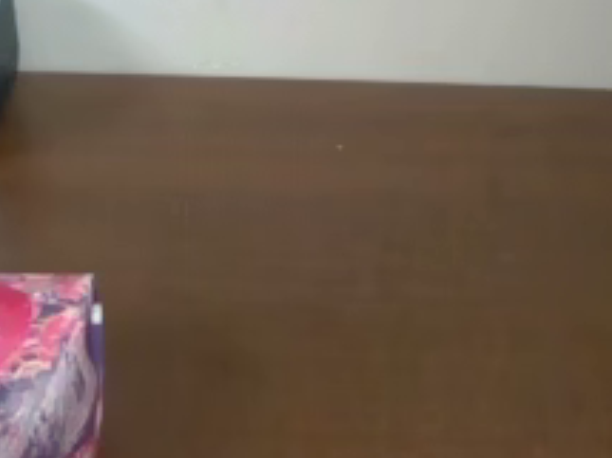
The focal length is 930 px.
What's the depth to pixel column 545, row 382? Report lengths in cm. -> It's roughly 37.1 cm from the lens.
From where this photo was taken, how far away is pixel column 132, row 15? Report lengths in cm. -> Estimated at 61.7 cm.
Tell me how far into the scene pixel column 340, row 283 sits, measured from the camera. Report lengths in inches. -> Looks like 16.9 in.
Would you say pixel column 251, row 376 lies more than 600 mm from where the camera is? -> Nope
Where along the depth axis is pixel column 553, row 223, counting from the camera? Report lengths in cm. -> Estimated at 47.6 cm.
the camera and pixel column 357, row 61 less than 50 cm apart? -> Nope
